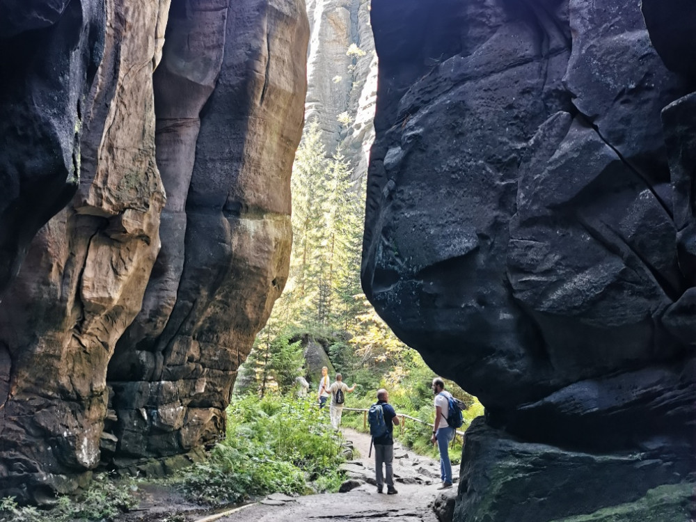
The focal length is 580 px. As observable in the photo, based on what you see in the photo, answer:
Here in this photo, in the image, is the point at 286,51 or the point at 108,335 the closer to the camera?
the point at 108,335

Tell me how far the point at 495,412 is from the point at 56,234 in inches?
238

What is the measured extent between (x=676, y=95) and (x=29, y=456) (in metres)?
8.69

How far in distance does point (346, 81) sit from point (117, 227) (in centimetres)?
4195

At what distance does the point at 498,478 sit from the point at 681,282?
2443 millimetres

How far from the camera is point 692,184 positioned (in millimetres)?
3709

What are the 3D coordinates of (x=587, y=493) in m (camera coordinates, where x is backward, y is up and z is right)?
(-5.05, -2.04, 2.09)

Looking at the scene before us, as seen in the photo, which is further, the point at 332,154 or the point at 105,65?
the point at 332,154

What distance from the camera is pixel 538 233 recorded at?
5.72 metres

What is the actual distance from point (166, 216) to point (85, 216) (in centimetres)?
244

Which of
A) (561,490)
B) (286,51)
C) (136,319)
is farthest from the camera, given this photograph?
(286,51)

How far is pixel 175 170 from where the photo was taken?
1111 cm

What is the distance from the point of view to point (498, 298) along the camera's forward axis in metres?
6.07

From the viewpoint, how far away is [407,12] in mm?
7840

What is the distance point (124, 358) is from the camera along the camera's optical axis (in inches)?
398

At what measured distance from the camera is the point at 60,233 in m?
7.80

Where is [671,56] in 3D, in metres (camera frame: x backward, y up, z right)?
(-3.97, 1.41, 2.22)

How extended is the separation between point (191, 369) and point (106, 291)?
3.05m

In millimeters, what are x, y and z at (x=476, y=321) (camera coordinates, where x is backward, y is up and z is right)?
(-6168, -644, 1373)

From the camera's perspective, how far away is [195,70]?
11266 mm

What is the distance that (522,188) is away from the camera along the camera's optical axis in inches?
236

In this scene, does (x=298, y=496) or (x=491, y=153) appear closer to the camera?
(x=491, y=153)

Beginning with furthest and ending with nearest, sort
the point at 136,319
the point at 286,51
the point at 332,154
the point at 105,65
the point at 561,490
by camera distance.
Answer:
the point at 332,154 → the point at 286,51 → the point at 136,319 → the point at 105,65 → the point at 561,490
